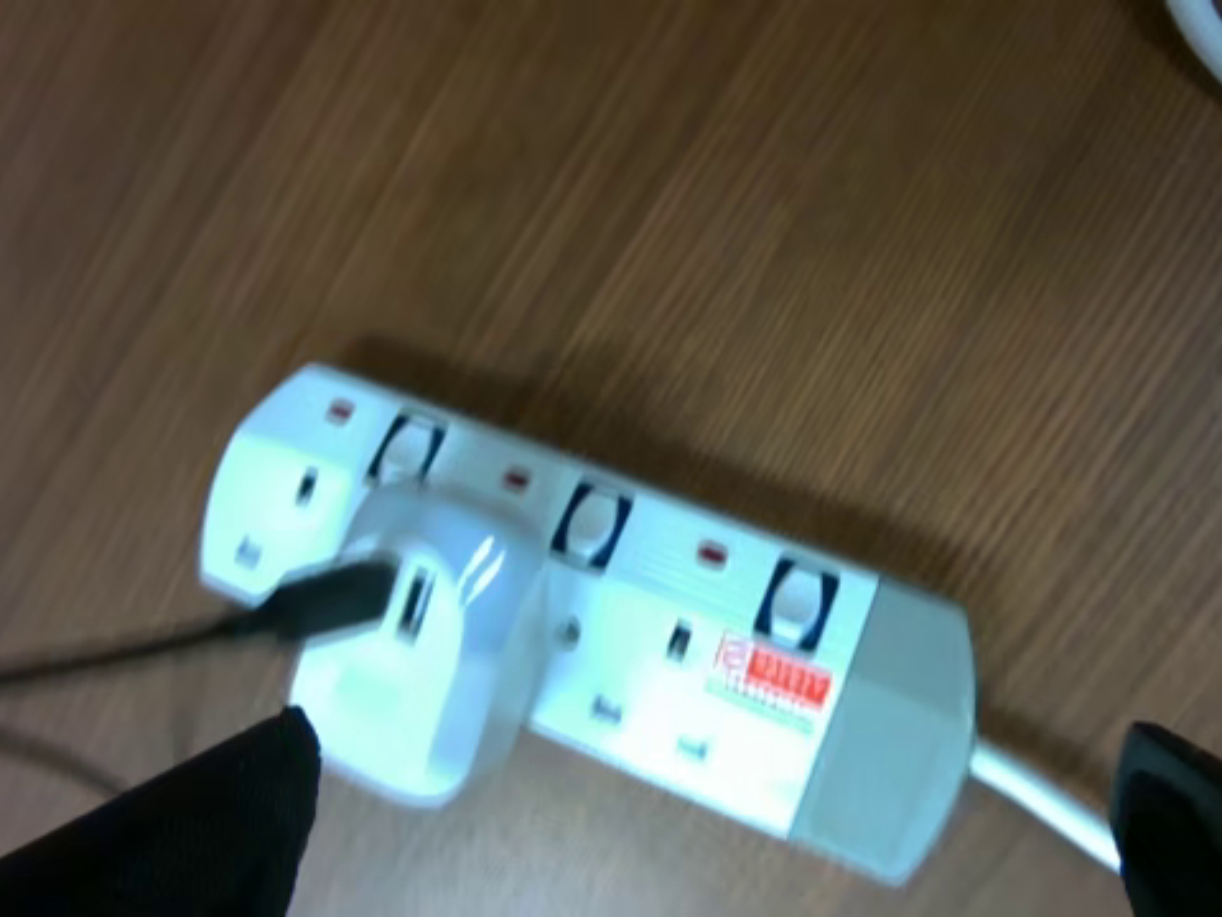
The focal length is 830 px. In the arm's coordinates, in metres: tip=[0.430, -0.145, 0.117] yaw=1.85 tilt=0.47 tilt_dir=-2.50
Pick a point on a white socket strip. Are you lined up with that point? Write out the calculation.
White socket strip: at (759, 673)
Spot straight below the gripper: (794, 609)
Gap right in the picture ~ -0.009 m
Gap up in the picture ~ -0.015 m
Picture right, in the arm's axes = (cos(yaw), sin(yaw)) = (cos(1.85), sin(1.85)) = (-0.276, 0.961)
Picture up, in the arm's axes = (-sin(yaw), cos(yaw)) = (-0.961, -0.276)
Move = gap right * picture right + gap up * picture up = -0.009 * (-0.276, 0.961) + (-0.015) * (-0.961, -0.276) = (0.017, -0.005) m
Goal = tip + move = (0.430, -0.145) + (0.017, -0.005) = (0.447, -0.150) m
Length of the move = sqrt(0.017**2 + (-0.005)**2) = 0.018 m
Lined up (within 0.02 m)? 0.018 < 0.02, so yes
